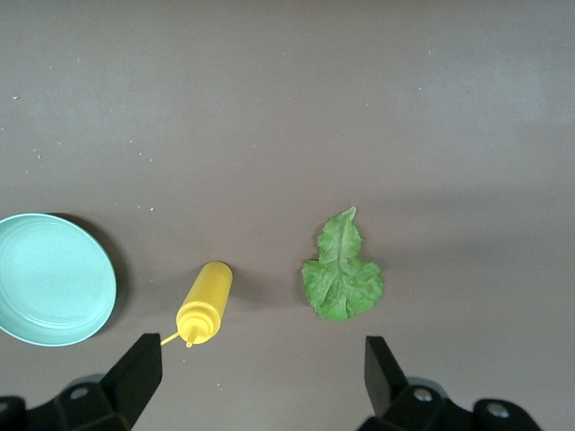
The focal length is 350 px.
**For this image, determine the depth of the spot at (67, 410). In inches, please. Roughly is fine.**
Approx. 4 in

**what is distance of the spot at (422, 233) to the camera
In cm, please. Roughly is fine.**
Approx. 50 cm

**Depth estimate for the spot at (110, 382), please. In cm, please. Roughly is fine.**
Approx. 11 cm

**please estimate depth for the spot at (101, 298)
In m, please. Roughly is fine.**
Approx. 0.50 m

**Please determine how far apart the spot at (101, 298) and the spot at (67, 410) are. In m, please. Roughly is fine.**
Approx. 0.46 m

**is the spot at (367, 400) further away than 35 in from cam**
Nope

